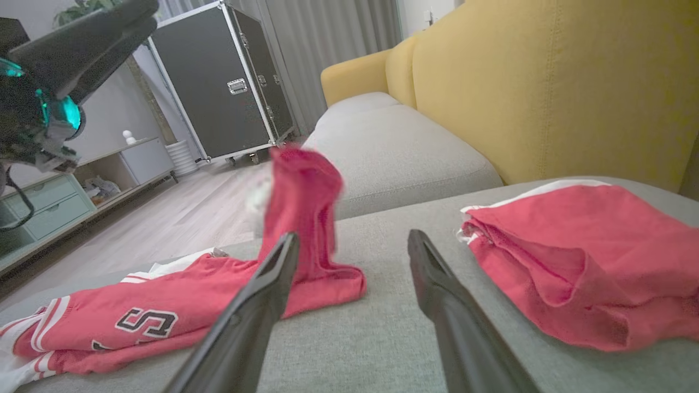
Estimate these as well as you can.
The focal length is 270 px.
Give me the depth of the point at 433,26. In cm, please.
=> Depth: 102.6cm.
How far from the point at 433,26 is the point at 400,373 in cm?
=> Around 123.6cm, point to point.
Compute the depth difference, the point at 193,109 minus the point at 235,324. In cm, please.
=> Roughly 228.9cm farther from the camera.
The point at 400,373: less than 30cm from camera?
=> Yes.
